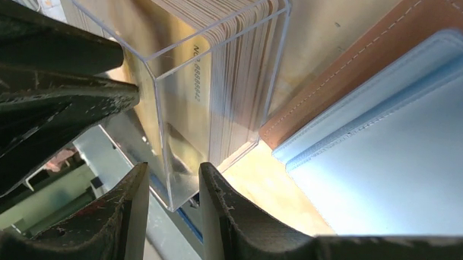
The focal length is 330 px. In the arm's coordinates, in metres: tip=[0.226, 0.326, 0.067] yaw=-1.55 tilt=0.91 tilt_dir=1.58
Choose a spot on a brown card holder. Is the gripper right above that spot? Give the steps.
Brown card holder: pixel (443, 5)
Going straight down, the gripper lands at: (173, 167)
Offset right in the picture: about 0.048 m
Offset up in the picture: about 0.085 m
Picture right, in the arm's axes = (cos(yaw), sin(yaw)) = (cos(-1.55), sin(-1.55)) = (0.021, -1.000)
Picture up, in the arm's axes = (-sin(yaw), cos(yaw)) = (1.000, 0.021)
Move = offset right * picture right + offset up * picture up = 0.048 * (0.021, -1.000) + 0.085 * (1.000, 0.021) = (0.086, -0.046) m
Goal = tip + move = (0.226, 0.326) + (0.086, -0.046) = (0.312, 0.280) m
Distance to move = sqrt(0.086^2 + (-0.046)^2) = 0.098 m
Lined up (within 0.02 m)? 0.098 >= 0.02, so no
